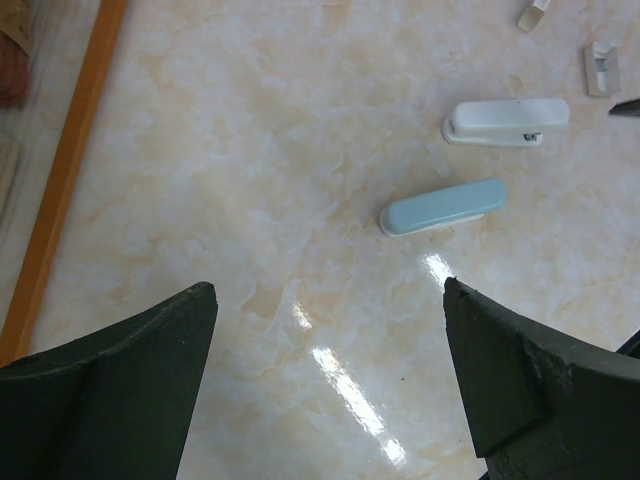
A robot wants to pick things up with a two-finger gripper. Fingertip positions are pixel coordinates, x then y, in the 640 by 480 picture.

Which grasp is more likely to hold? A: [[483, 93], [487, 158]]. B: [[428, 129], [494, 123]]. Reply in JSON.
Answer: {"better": "A", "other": "finger_hits_object"}

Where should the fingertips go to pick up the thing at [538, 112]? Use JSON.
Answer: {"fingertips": [[485, 162], [516, 89]]}

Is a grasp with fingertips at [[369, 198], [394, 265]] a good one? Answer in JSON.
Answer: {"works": false, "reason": "off_balance"}

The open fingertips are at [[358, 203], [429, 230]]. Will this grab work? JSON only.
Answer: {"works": false, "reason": "finger_hits_object"}

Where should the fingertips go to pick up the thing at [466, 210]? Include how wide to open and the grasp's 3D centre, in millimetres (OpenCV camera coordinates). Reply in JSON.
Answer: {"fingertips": [[428, 184], [443, 237]], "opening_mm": 51, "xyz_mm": [102, -27, 360]}

